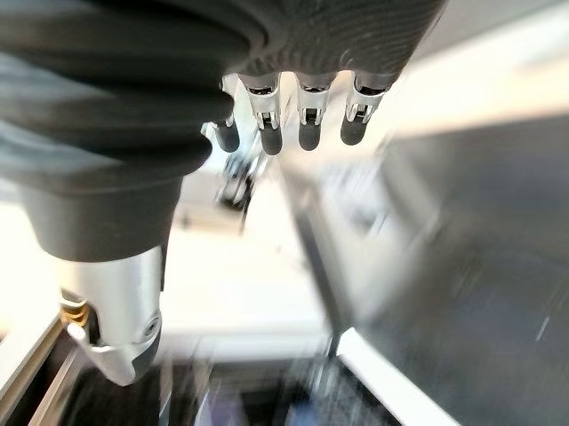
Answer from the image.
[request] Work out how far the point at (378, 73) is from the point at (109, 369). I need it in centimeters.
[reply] 11.9 cm.
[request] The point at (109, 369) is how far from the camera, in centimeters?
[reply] 8.5 cm.
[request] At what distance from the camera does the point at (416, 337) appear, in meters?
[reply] 0.323 m.
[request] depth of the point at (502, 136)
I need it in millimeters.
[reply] 273 mm.
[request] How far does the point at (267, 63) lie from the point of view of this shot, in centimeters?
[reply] 7.0 cm.
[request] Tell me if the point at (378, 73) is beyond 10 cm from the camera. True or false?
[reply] False.
